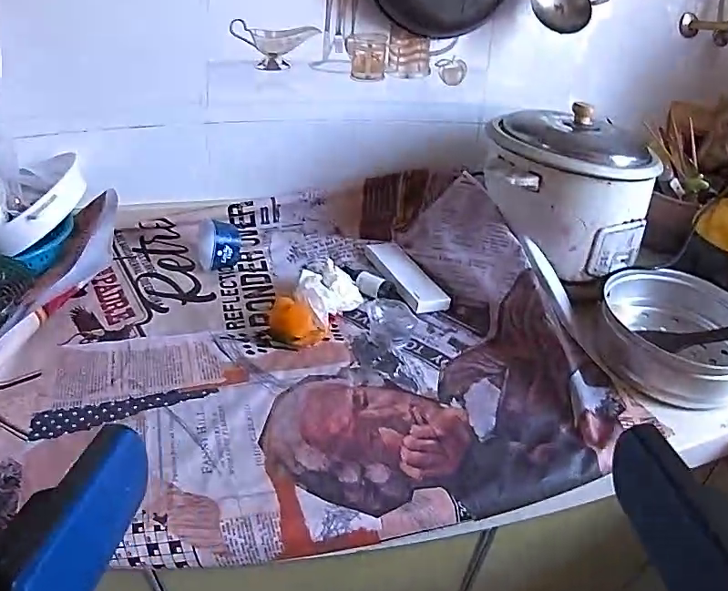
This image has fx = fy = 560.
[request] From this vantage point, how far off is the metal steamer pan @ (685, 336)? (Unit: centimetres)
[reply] 61.6 centimetres
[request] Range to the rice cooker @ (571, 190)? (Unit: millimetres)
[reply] 633 millimetres
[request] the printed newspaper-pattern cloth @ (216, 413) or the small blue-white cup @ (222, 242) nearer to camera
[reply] the printed newspaper-pattern cloth
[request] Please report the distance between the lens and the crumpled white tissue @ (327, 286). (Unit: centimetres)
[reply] 66.6 centimetres
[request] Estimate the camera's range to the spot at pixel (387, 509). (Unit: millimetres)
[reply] 443 millimetres
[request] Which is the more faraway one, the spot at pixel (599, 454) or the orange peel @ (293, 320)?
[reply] the orange peel @ (293, 320)
